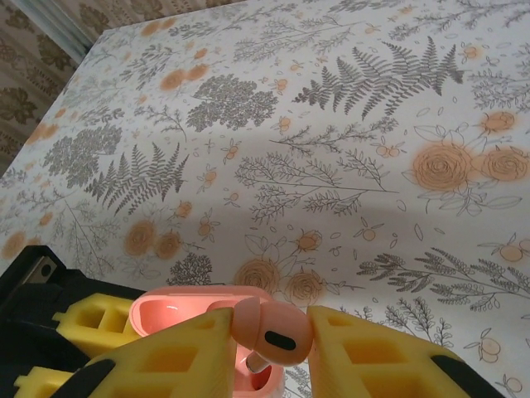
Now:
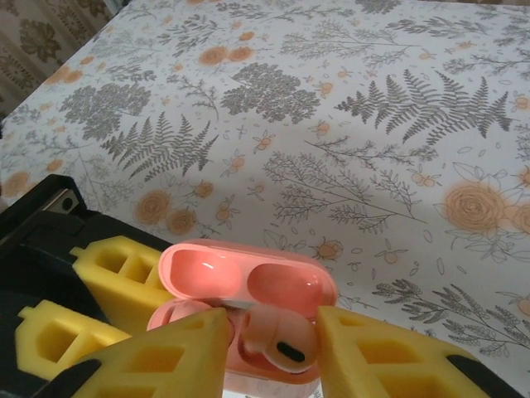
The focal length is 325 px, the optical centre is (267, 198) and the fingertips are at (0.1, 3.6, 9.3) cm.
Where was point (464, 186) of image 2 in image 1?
[428, 148]
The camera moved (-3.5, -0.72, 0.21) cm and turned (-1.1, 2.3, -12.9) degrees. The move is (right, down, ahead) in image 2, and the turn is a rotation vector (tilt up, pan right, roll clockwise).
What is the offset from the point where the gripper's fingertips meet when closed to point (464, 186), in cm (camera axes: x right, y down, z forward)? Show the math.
In image 1: (428, 148)
Lens distortion: small
Without the rotation = (428, 148) rotated by (1.1, -2.3, 12.9) degrees = (420, 178)
Disparity in x = 420 - 464 = -44 px
Pixels from centre = 420 - 267 = 153 px
Depth = (focal length * move right - pixels from centre * move ahead) / disparity = (325 * (-3.5) - 153 * 0.21) / (-44) = (-1137.5 - 32.13) / (-44) = -1169.63 / (-44) = 26.6 cm
Right of the camera ≈ 16.3 cm
Down from the camera ≈ -1.0 cm
From the fingertips = (right, down, depth) - fingertips = (16.3, -1.0, 26.6) - (0.1, 3.6, 9.3) = (16.2, -4.6, 17.3) cm
Between the fingers? no
